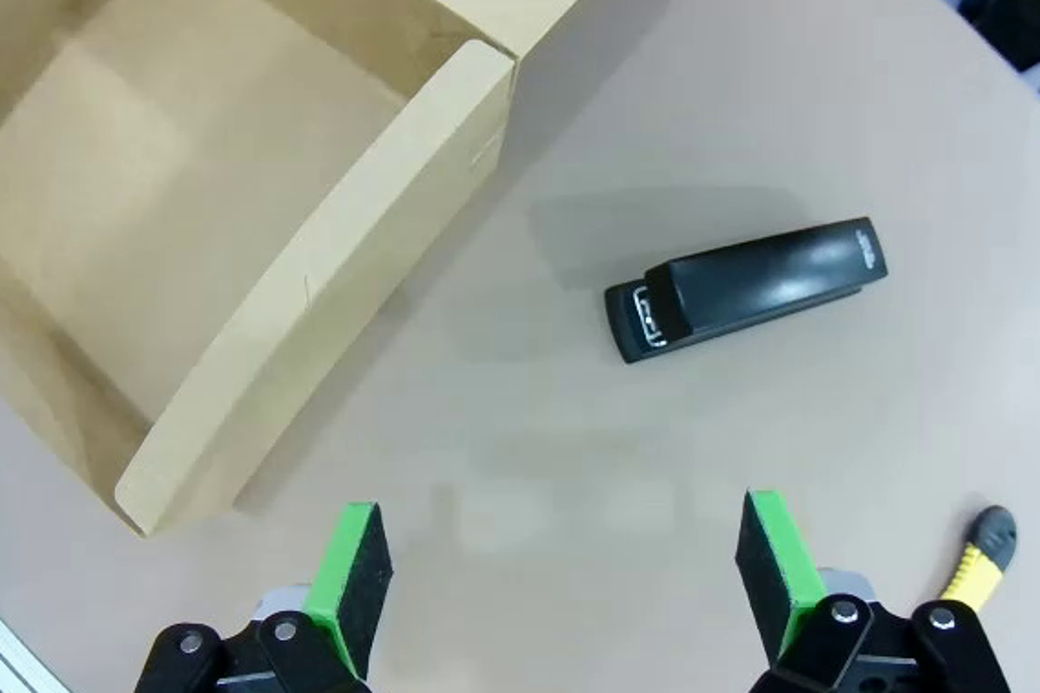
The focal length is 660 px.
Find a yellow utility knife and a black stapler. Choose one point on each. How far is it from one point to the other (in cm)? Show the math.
Yellow utility knife: at (966, 575), depth ≈ 26.7 cm
Black stapler: at (747, 290), depth ≈ 22.8 cm
Gap in the image plane ≈ 19.3 cm
Depth gap = 26.7 - 22.8 = 3.9 cm
Straight-line distance = √(gap in the image plane² + depth gap²) = √(19.3² + 3.9²) = 19.7 cm
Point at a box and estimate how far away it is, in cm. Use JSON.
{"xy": [243, 237], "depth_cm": 25.3}
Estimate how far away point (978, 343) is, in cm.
29.9
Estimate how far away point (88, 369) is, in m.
0.231
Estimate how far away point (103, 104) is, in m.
0.251
